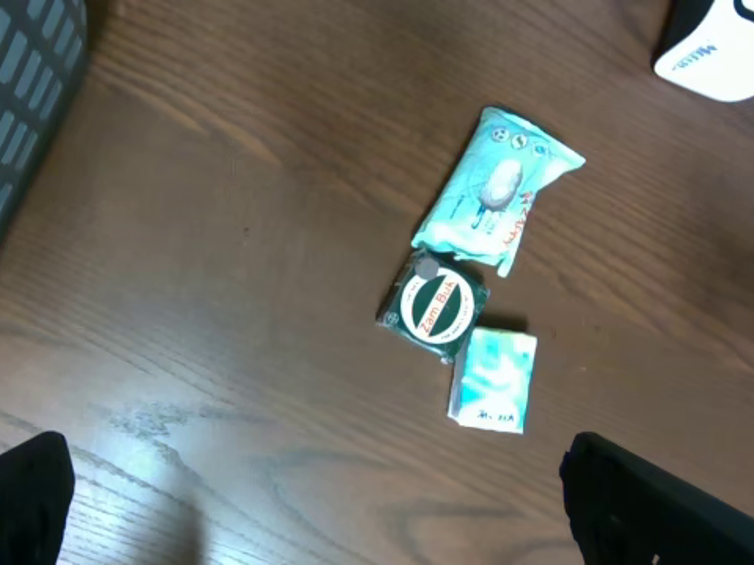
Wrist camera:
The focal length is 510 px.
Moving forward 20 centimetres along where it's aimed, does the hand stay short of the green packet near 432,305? Yes
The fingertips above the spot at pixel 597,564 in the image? Yes.
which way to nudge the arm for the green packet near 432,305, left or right Right, judging by the image.
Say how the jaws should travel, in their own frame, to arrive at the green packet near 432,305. You'd move 8.8 centimetres to the right, 10.8 centimetres down and 26.2 centimetres forward.
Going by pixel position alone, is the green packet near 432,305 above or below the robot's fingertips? The green packet near 432,305 appears above the robot's fingertips in the picture.
